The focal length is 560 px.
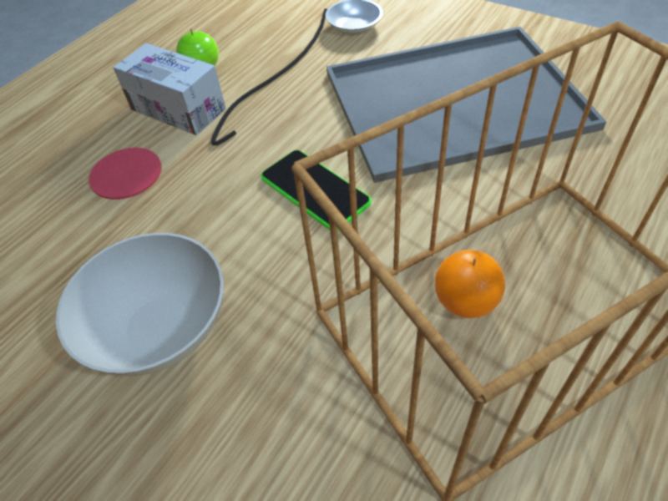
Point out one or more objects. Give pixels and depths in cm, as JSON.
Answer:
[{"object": "coaster", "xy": [125, 173], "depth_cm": 74.8}, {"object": "box", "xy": [171, 88], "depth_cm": 74.3}, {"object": "bowl", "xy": [140, 305], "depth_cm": 61.3}, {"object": "tray", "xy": [441, 75], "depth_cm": 83.9}]

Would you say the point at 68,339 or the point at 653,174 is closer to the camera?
the point at 68,339

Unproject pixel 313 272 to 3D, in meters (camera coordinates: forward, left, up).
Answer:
(0.534, 0.020, -0.021)

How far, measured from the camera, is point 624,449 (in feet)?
1.603

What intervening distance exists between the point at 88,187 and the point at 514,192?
1.811 feet

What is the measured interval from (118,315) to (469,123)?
513 mm

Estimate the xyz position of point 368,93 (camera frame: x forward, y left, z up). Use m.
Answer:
(0.824, -0.051, 0.233)

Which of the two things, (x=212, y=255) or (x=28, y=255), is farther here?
(x=28, y=255)

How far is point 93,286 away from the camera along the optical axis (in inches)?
23.31

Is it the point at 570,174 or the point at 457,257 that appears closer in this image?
the point at 457,257

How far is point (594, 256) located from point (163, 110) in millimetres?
597

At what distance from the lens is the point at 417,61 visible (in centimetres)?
86.6

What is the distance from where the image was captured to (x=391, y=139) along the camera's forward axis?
2.486 ft

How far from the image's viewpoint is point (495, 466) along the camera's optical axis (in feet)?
1.541

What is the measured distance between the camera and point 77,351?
1.747 feet

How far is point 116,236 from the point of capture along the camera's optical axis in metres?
0.684

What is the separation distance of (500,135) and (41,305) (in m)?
0.606

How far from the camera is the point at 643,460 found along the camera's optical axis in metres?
0.482
